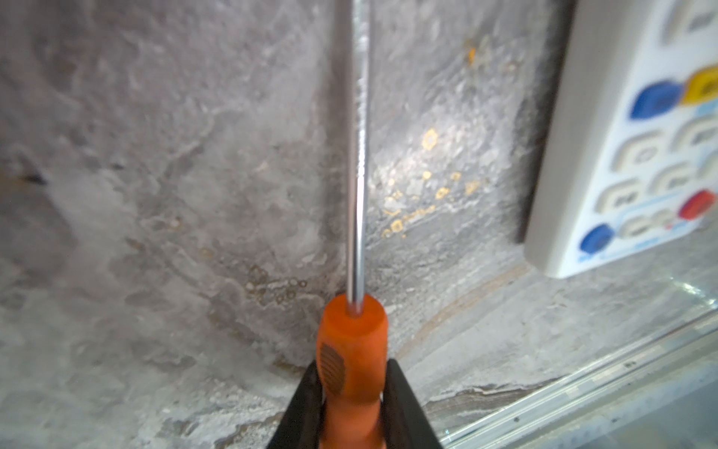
How far is the screwdriver at (x=351, y=349) to the point at (x=516, y=205)?
~0.064 m
Tell me the distance from the camera to the screwdriver at (x=351, y=349).
~0.067 m
Estimate the camera's range to the point at (x=561, y=296).
~0.107 m
Which would the camera see as farther away: the point at (x=549, y=414) or the point at (x=257, y=399)?
the point at (x=549, y=414)
Where along the depth axis is the point at (x=297, y=188), counting from the camera?
~0.061 m
Which is farther out, the point at (x=516, y=205) or the point at (x=595, y=423)?
the point at (x=595, y=423)
What is the distance between the camera and the point at (x=89, y=387)?
~0.078 m
